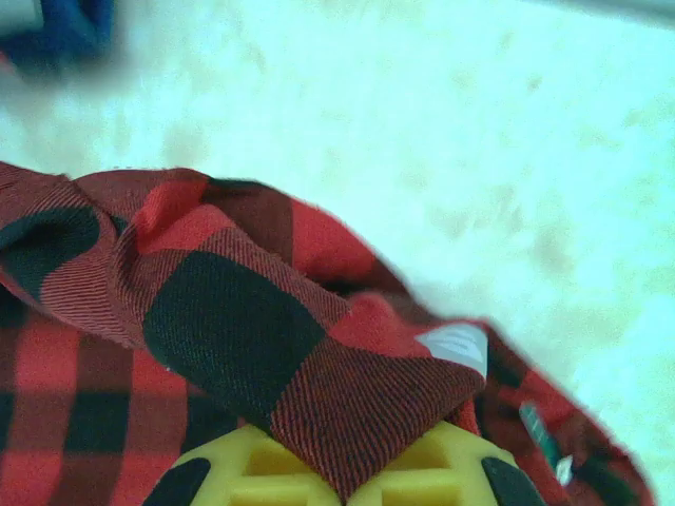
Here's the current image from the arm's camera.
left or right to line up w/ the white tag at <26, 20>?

The answer is left.

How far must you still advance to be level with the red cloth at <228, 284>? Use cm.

Estimated 1.5 centimetres.

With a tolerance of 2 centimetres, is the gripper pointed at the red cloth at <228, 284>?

no

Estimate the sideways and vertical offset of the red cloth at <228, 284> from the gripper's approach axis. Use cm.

The gripper should go 2.6 centimetres left and 2.5 centimetres up.

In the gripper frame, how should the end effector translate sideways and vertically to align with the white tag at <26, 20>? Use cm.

To line the gripper up with the white tag at <26, 20> in its own frame, it should move 18.9 centimetres left and 9.3 centimetres up.

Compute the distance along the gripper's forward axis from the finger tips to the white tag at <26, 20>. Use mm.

221 millimetres from the fingertips.

